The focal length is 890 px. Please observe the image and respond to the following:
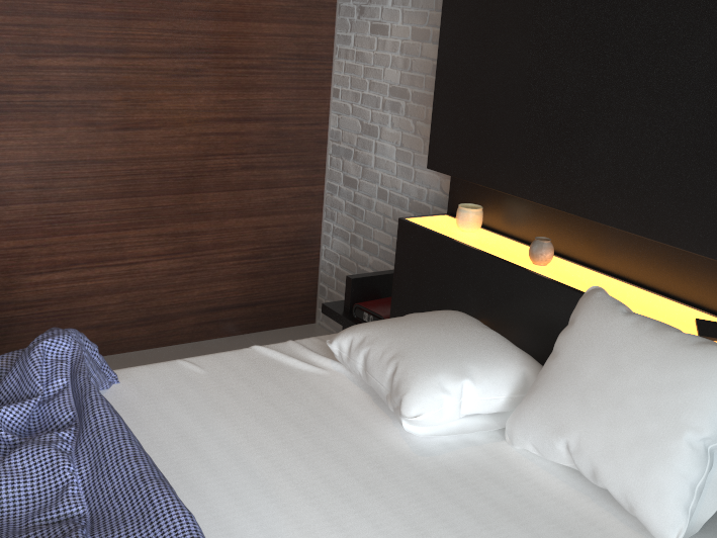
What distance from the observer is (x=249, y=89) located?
3661 mm

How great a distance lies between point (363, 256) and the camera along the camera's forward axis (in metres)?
3.81

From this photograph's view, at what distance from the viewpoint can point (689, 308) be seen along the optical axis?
2.37 meters

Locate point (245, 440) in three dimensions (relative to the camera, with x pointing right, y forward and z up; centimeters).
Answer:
(-28, 219, -42)

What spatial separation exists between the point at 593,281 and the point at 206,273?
5.96ft

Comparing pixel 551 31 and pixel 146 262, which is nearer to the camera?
pixel 551 31

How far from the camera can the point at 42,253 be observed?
338cm

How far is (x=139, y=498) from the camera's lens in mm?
1630

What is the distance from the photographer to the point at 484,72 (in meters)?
2.80

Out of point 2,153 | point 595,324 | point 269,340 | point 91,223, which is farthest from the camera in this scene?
point 269,340

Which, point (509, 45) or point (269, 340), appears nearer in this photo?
point (509, 45)

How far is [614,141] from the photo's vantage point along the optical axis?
7.93 ft

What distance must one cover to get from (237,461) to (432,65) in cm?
179

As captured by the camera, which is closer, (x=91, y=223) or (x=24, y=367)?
(x=24, y=367)

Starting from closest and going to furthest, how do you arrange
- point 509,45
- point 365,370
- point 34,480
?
point 34,480
point 365,370
point 509,45

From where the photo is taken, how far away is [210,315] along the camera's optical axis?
3876mm

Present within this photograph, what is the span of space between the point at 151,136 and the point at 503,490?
2082mm

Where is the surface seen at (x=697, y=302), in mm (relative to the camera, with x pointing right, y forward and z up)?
(885, 2400, -86)

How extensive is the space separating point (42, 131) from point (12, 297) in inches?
25.5

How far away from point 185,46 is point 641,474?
93.4 inches

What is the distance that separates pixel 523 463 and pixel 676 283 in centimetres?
67

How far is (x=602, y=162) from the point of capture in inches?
96.8

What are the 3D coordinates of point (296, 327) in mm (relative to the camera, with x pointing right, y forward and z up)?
(-286, 4138, -267)
